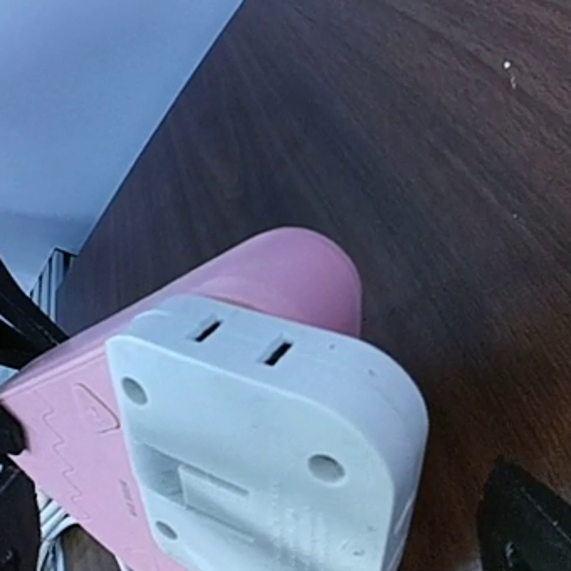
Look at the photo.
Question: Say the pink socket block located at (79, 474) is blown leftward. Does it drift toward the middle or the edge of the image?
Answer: the edge

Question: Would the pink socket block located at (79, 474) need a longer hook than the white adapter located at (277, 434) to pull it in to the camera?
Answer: yes

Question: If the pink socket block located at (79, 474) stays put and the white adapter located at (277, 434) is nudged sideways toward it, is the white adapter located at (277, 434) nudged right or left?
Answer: left

